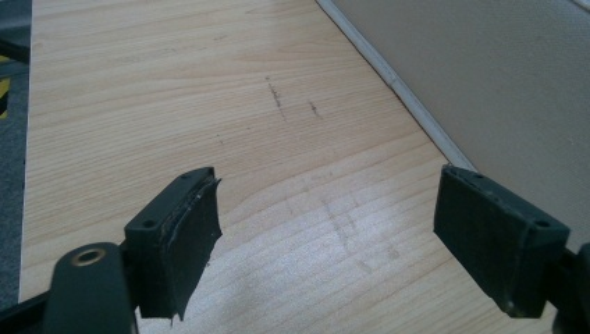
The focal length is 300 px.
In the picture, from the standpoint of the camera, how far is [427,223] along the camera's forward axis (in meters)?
0.159

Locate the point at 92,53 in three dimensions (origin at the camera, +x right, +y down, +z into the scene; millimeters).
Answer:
(-147, -83, 217)

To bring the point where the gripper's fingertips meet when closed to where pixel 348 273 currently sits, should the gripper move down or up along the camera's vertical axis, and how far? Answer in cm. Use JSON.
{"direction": "down", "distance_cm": 4.3}

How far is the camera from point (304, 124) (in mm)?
192

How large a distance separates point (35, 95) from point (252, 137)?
0.144 meters

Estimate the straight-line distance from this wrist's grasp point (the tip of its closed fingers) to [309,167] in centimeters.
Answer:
6.2

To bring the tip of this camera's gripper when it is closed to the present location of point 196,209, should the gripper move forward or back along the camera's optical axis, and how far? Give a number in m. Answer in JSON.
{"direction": "back", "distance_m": 0.032}

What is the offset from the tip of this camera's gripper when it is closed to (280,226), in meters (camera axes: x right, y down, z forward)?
(-0.017, 0.023, 0.042)

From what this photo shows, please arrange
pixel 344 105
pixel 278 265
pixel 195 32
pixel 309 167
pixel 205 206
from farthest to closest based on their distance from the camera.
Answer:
pixel 195 32 > pixel 344 105 > pixel 309 167 > pixel 278 265 > pixel 205 206

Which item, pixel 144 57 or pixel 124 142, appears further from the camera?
pixel 144 57

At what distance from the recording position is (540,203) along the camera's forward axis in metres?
0.142

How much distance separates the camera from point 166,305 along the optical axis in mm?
69

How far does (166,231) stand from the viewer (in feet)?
0.220

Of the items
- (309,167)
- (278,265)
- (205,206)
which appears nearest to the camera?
(205,206)

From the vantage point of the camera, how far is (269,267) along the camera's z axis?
145 millimetres

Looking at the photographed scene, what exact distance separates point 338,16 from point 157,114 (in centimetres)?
16.2

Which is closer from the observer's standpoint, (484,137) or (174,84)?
(484,137)

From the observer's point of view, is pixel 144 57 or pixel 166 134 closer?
pixel 166 134

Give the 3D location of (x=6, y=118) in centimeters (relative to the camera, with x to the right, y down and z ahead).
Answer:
(-80.9, -13.5, 84.0)

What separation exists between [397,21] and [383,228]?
0.427ft

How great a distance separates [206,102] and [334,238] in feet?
0.393

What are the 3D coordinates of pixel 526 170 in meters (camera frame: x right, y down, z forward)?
(0.110, 0.002, 0.142)

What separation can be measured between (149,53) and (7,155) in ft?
2.797

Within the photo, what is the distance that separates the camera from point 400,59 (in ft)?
0.654

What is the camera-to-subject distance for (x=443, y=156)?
183 mm

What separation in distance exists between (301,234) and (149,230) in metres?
0.098

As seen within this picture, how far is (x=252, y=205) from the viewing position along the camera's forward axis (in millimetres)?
162
